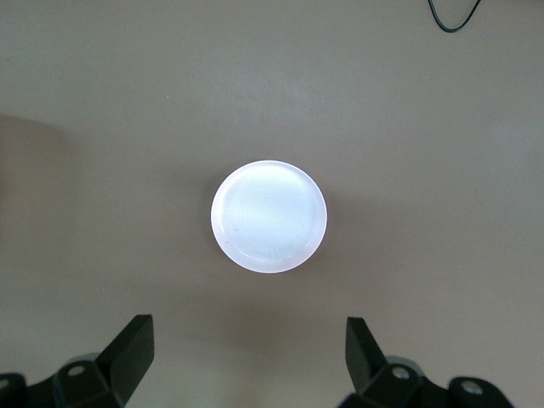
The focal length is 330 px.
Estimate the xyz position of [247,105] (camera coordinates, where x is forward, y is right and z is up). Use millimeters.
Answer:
(512, -41, 155)

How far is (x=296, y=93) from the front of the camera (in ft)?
1.663

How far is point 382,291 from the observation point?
56.7cm

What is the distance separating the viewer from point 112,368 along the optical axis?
0.113 metres

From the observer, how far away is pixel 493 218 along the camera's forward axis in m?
0.539

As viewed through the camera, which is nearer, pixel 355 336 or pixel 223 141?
pixel 355 336

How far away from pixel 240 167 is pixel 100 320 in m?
0.380

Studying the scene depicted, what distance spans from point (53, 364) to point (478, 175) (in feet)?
2.690

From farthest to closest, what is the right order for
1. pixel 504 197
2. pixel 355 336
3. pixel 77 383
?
pixel 504 197, pixel 355 336, pixel 77 383

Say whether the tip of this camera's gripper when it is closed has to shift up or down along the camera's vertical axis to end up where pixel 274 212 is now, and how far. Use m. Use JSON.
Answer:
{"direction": "up", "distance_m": 0.047}

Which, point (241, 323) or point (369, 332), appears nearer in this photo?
point (369, 332)

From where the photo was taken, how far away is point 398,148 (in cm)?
52.0

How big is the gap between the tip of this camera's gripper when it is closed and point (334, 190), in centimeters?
39.6

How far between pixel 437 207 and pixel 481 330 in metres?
0.242

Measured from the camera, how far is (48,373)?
0.611 metres

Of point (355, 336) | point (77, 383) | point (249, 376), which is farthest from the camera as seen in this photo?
point (249, 376)

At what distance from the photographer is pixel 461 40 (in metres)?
0.488

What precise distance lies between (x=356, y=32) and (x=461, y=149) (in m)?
0.245

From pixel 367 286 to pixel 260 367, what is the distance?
0.810 ft

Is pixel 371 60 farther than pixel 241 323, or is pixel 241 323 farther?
pixel 241 323

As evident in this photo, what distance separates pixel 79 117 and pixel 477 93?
0.624 m

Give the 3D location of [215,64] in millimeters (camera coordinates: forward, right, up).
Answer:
(501, -89, 216)

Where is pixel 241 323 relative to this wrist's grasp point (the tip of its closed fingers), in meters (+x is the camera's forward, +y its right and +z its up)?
(0.420, -0.046, -0.150)

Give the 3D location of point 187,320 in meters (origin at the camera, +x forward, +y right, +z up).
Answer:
(0.585, -0.154, -0.204)

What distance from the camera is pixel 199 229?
21.73 inches

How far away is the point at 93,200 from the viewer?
545 mm

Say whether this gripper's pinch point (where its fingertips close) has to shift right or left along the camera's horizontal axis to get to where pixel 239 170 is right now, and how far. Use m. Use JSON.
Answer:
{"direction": "left", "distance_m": 0.044}
